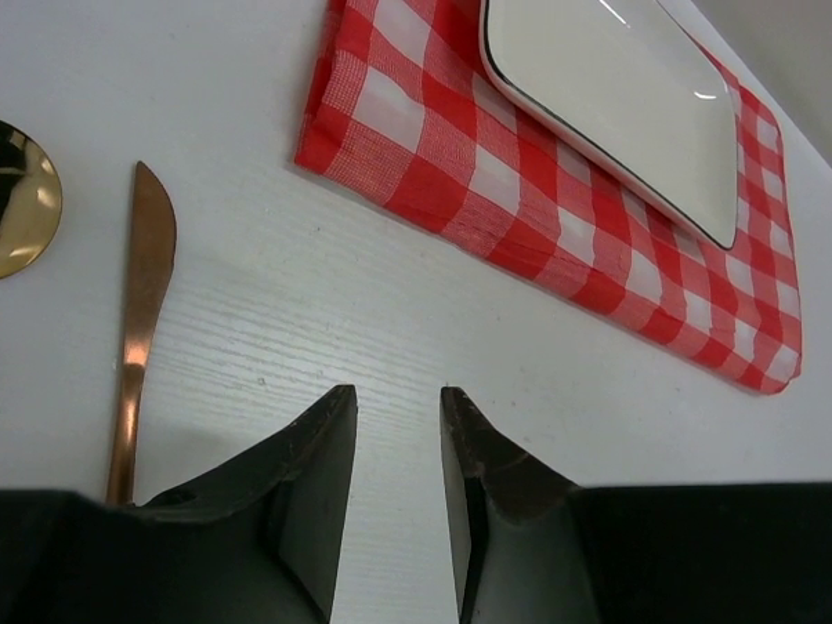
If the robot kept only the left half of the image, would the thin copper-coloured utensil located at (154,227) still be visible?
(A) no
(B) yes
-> (B)
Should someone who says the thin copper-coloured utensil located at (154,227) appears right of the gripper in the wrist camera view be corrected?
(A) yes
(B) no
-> (A)
